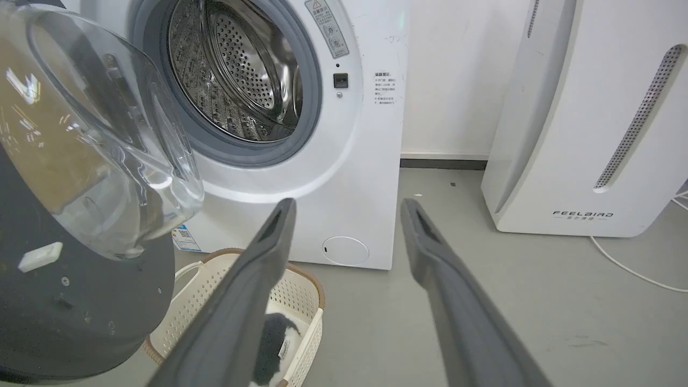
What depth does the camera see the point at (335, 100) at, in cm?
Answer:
42.7 cm
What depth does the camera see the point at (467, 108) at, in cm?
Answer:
87.8 cm
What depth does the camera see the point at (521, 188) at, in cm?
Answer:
63.9 cm
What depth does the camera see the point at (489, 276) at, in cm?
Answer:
65.7 cm
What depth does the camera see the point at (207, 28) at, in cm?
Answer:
72.2 cm
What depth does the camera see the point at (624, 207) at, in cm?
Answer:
62.0 cm
